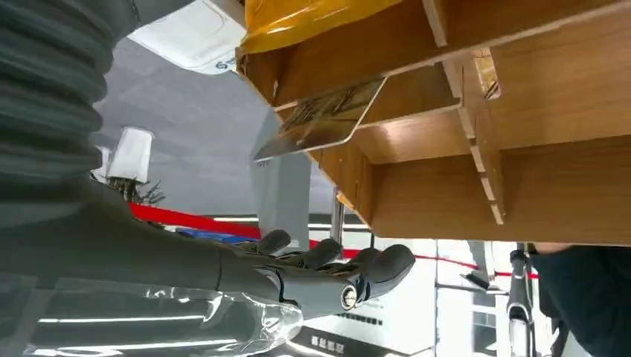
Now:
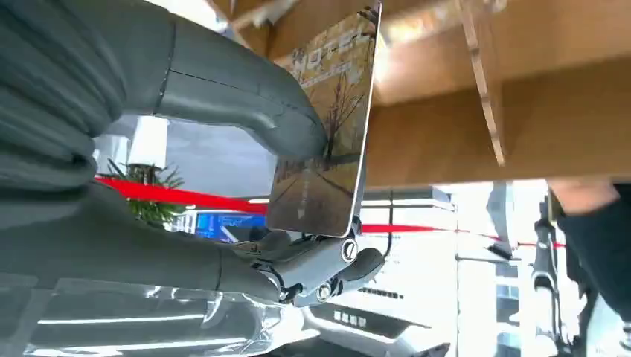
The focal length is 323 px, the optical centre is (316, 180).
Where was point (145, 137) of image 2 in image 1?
[128, 149]
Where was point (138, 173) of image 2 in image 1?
[117, 186]
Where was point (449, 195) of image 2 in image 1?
hidden
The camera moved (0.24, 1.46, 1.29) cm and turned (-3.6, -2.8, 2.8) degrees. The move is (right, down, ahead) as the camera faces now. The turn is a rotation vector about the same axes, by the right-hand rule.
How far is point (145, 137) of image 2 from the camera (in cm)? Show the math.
Same point in image 1: (128, 149)
Lens distortion: small
With the camera's turn undone = (128, 149) rotated by (3.6, 2.8, -2.8) degrees = (146, 138)
Shift in x = 146 − 145 = 1 px, too small to triangulate
Estimated depth ≈ 259.5 cm
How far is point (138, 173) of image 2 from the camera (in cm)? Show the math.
Same point in image 1: (117, 186)
Lens distortion: small
With the camera's turn undone = (117, 186) rotated by (3.6, 2.8, -2.8) degrees = (138, 175)
Shift in y = 175 − 173 = 2 px, too small to triangulate
Estimated depth ≈ 260.9 cm
